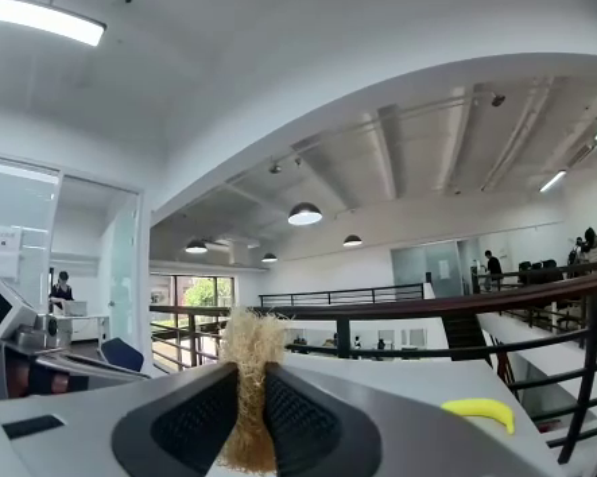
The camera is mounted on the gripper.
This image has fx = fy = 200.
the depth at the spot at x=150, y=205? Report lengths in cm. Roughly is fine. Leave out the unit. 215
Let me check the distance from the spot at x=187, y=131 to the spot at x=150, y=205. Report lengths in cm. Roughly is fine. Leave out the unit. 106
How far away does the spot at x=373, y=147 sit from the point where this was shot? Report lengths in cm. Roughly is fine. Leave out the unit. 417
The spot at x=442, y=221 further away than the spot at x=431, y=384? yes
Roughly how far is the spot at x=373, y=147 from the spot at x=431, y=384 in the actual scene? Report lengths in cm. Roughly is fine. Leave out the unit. 449
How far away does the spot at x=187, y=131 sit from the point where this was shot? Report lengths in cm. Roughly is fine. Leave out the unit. 218
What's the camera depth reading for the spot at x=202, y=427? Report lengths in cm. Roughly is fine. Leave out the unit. 6
